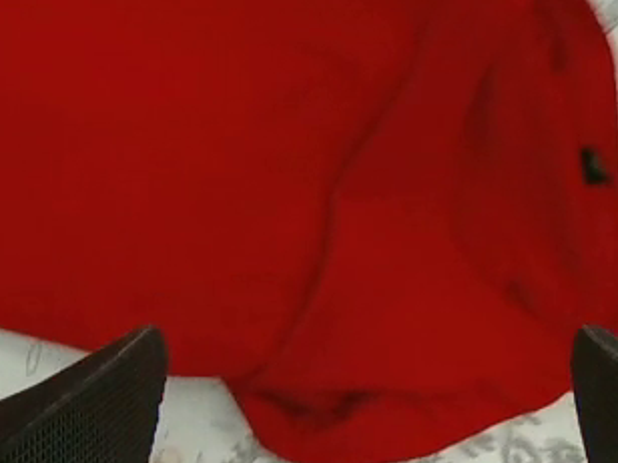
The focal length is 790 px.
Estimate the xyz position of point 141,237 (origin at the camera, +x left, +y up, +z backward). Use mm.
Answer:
(61, -2, -298)

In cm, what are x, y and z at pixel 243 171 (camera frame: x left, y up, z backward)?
(2.4, 2.3, -30.3)

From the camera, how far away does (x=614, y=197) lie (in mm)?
306

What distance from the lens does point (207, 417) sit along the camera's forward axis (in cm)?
30.7

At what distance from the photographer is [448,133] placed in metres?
0.308

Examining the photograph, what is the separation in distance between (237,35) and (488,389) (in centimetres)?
16.5

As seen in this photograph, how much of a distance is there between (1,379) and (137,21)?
0.470 ft

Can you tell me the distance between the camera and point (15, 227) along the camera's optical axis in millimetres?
293

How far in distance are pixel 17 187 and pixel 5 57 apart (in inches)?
1.88

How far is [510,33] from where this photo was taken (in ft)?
0.972

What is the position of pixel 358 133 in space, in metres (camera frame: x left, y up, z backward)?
(-0.020, 0.038, -0.307)

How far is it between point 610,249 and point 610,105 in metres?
0.058

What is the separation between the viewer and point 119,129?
0.981ft

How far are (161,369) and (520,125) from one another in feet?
0.664

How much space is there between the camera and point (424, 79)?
1.005 feet

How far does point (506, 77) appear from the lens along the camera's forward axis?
0.301 m

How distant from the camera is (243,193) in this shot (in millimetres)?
303

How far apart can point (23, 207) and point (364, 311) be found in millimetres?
130
